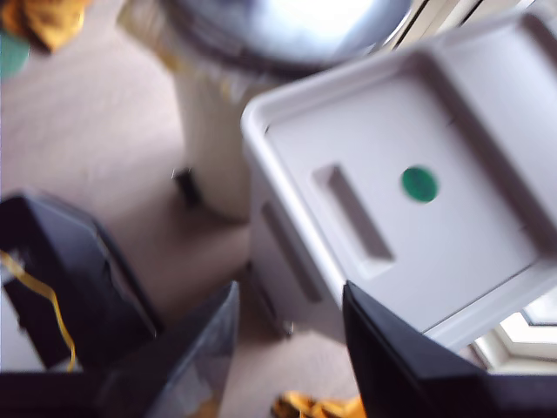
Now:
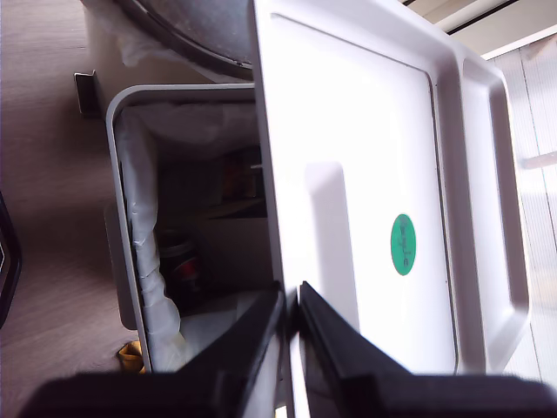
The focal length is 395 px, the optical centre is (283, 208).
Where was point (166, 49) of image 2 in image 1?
[262, 75]
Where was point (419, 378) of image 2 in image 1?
on the gripper
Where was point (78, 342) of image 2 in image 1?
[234, 410]
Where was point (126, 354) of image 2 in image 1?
[280, 413]
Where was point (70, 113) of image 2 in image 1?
[176, 207]
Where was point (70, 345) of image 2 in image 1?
[228, 415]
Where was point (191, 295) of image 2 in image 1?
hidden
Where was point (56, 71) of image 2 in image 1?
[157, 178]
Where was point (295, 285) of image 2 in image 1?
moved
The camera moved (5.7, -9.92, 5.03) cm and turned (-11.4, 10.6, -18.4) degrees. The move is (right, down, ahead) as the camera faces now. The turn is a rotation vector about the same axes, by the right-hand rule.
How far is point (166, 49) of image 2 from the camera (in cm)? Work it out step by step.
In image 1: (262, 75)
Lens distortion: small
Without the rotation = (262, 75) rotated by (11.4, -10.6, 18.4) degrees = (245, -35)
Shift in y = -35 − 49 = -84 px
Pixels from centre = -35 − 208 = -243 px
Depth = (focal length × move down − pixels from centre × move ahead) ÷ shift = (395 × (-9.92) − (-243) × 5.03) ÷ (-84) = (-3918.4 − (-1222.29)) ÷ (-84) = -2696.11 ÷ (-84) = 32.1 cm
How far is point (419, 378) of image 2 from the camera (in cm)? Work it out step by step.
In image 1: it moves with the camera, so can't triangulate
Depth ≈ 5.7 cm
